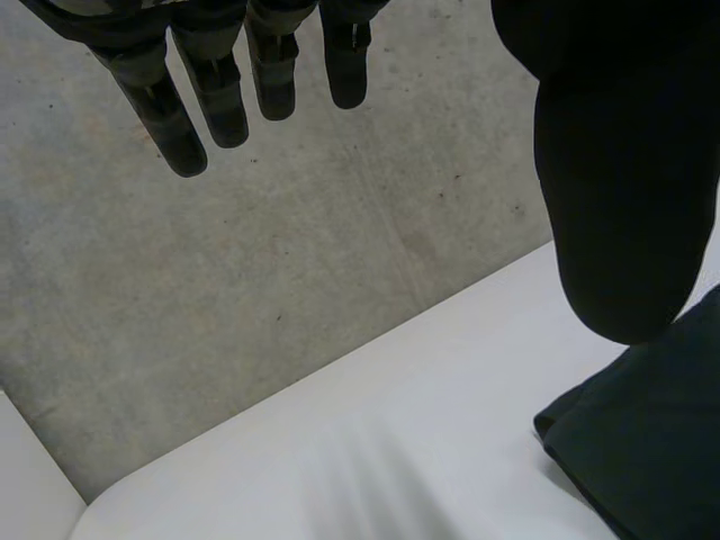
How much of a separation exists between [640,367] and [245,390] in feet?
1.71

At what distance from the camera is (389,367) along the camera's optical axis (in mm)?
564

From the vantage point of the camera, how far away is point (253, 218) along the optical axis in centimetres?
62.8

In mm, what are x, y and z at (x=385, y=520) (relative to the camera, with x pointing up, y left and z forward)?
(-182, -18, 323)

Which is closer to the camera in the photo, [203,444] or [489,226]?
[203,444]

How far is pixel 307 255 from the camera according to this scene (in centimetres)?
65.2

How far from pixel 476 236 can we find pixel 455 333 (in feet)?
0.69

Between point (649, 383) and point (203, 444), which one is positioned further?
point (203, 444)

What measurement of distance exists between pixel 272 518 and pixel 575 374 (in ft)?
0.96

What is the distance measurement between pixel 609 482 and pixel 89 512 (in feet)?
2.03

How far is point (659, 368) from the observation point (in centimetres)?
27.7

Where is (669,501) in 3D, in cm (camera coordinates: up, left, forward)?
(-12.2, -16.5, 23.4)

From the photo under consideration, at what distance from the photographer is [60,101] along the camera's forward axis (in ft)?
1.82

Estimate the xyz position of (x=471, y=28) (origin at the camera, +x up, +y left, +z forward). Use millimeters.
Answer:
(375, -170, 671)

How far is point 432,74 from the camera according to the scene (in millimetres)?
665

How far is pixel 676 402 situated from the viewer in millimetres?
262

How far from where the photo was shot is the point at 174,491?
51.4 centimetres

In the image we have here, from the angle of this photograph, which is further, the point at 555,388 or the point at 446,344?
the point at 446,344

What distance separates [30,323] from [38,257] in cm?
8.9

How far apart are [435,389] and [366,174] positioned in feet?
1.12

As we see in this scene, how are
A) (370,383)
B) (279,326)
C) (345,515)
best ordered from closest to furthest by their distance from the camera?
(345,515), (370,383), (279,326)

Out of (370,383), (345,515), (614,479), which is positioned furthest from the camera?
(370,383)

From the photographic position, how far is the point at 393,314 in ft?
2.27
